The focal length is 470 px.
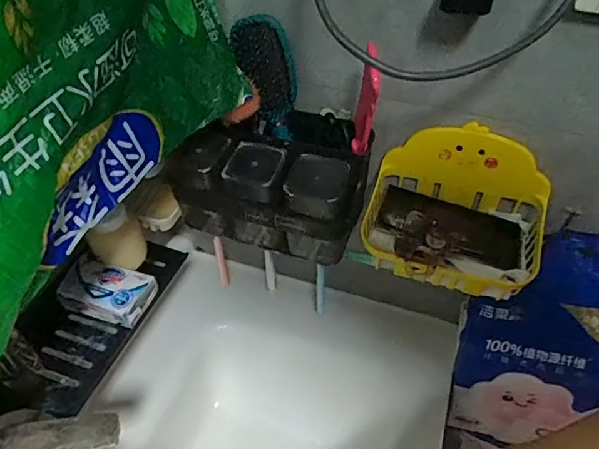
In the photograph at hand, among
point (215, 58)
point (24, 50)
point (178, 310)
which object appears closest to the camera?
point (24, 50)

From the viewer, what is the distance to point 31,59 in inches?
11.73

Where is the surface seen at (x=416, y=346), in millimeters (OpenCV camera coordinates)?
(180, 187, 728)

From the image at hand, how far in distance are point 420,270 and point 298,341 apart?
312 mm

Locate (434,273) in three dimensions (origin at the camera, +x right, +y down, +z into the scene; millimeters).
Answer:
(146, 53, 511)

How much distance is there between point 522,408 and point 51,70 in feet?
2.221

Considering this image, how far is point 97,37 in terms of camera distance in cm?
34.3

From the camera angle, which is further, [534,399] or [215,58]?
[534,399]

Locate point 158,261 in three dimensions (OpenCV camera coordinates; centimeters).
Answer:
(-19.5, 5.1, 65.2)

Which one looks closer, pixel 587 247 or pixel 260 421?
pixel 587 247

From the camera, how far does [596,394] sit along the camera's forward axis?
0.597m

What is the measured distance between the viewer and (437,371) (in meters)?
0.708

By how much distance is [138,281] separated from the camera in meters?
0.578

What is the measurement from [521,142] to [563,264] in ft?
0.530

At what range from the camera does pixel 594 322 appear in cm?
56.9

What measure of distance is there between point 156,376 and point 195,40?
534 millimetres

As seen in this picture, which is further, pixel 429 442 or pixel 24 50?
pixel 429 442

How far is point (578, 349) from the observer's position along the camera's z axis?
1.918 feet

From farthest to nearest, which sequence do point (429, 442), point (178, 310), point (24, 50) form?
point (178, 310)
point (429, 442)
point (24, 50)

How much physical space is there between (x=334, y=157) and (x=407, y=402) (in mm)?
417

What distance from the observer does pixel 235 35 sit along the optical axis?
0.492 meters

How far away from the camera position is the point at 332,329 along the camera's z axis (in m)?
0.749

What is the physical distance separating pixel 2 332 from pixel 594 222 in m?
0.580
